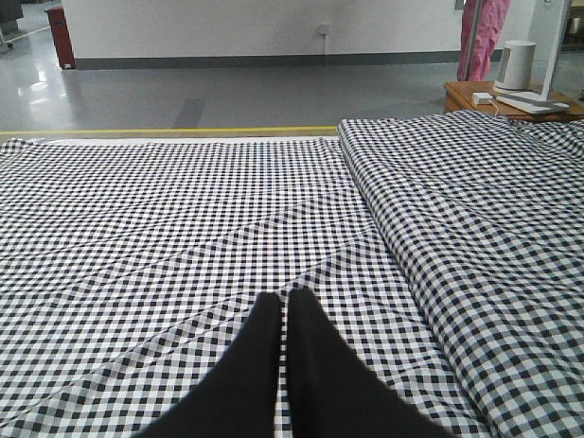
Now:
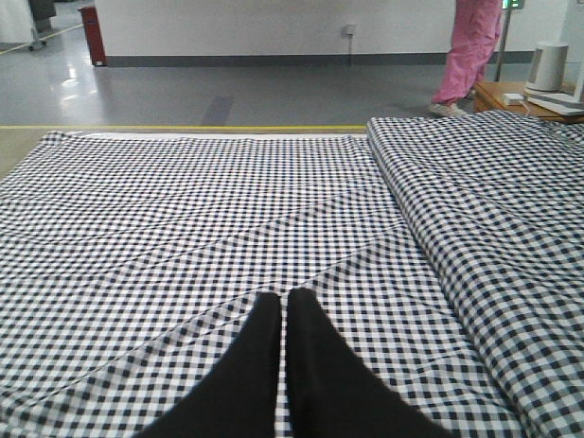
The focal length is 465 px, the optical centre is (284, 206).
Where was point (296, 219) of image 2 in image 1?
[266, 225]
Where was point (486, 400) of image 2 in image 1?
[456, 412]
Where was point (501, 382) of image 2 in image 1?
[471, 393]
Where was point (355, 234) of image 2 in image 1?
[325, 240]
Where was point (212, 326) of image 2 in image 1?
[176, 343]
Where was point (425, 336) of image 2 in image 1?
[395, 345]
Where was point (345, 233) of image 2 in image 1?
[315, 239]
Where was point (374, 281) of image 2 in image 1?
[344, 289]
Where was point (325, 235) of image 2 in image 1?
[294, 241]
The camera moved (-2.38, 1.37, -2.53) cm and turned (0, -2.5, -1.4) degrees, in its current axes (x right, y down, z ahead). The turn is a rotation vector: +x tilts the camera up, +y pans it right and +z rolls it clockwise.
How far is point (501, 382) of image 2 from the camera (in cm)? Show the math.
In image 1: (471, 393)
Lens distortion: small
With the camera's turn undone = (471, 393) rotated by (0, 2.5, 1.4) degrees = (490, 401)
Shift in y = 401 - 382 = 19 px
Pixels from centre = 401 - 206 = 195 px
Depth = (focal length · move down - pixels from centre · move ahead) / shift = (465 · 1.37 - 195 · (-2.53)) / 19 = (637.05 - (-493.35)) / 19 = 1130.4 / 19 = 59.5 cm
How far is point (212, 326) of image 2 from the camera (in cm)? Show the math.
In image 1: (176, 343)
Lens distortion: small
With the camera's turn undone = (176, 343) rotated by (0, 2.5, 1.4) degrees = (194, 339)
Shift in x = 194 - 212 = -18 px
Pixels from centre = 194 - 284 = -90 px
Depth = (focal length · move right - pixels from centre · move ahead) / shift = (465 · (-2.38) - (-90) · (-2.53)) / (-18) = (-1106.7 - 227.7) / (-18) = -1334.4 / (-18) = 74.1 cm
